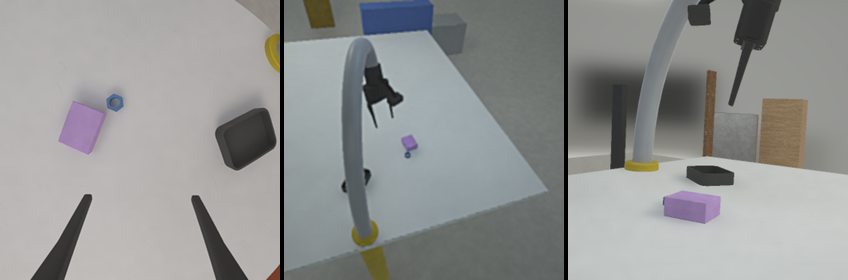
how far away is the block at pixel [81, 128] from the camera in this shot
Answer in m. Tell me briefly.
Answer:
The camera is 0.278 m from the block at pixel [81, 128].
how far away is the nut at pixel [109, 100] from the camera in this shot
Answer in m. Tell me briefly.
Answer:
The camera is 0.292 m from the nut at pixel [109, 100].
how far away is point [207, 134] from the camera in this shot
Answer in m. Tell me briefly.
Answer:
The camera is 0.314 m from point [207, 134].
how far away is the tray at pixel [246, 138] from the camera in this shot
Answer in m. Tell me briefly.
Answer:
The camera is 0.314 m from the tray at pixel [246, 138].
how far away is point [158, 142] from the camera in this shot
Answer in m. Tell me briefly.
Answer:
The camera is 0.313 m from point [158, 142].
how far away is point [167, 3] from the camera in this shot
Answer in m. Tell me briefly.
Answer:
The camera is 0.288 m from point [167, 3].
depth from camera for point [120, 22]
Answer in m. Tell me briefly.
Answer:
The camera is 0.290 m from point [120, 22].
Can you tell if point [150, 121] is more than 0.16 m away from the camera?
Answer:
Yes
